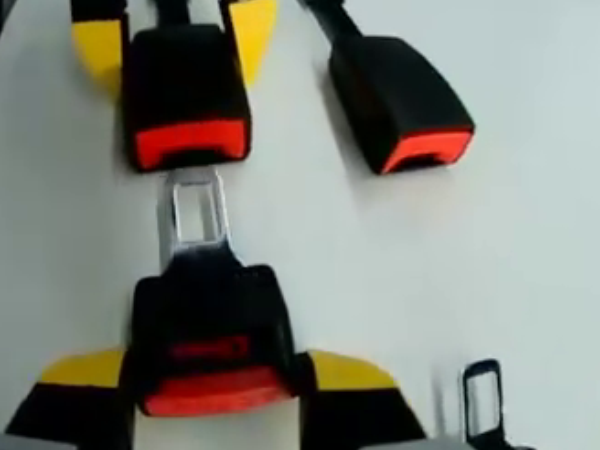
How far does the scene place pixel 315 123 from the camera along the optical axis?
7.03 inches

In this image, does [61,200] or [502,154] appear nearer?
[61,200]

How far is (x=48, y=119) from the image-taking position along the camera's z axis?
5.92 inches

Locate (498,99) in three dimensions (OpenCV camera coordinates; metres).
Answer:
(0.134, -0.074, 0.219)

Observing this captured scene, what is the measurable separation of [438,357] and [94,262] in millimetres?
140

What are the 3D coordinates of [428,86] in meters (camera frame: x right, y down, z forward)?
(0.063, -0.061, 0.165)

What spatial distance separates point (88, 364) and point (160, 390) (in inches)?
0.90

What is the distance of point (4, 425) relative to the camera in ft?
0.314

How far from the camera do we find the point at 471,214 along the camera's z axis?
17.5cm

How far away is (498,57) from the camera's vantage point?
0.244 m

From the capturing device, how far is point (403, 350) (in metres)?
0.142

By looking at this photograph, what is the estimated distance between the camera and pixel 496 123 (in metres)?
0.209

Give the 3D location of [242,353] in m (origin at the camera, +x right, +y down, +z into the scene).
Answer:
(-0.015, 0.038, 0.109)

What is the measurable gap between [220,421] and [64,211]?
0.335ft

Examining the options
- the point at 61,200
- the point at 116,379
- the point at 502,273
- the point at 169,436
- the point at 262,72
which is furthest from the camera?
the point at 262,72

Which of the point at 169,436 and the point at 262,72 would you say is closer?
the point at 169,436

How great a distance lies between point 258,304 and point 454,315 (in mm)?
87

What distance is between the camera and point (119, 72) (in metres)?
0.142

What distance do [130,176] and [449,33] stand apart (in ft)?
0.773

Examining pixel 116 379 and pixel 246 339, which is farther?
pixel 246 339

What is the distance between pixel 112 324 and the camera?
0.123 m

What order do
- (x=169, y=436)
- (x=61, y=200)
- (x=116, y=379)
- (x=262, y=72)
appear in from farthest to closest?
(x=262, y=72)
(x=61, y=200)
(x=169, y=436)
(x=116, y=379)

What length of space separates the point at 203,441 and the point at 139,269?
0.067 metres
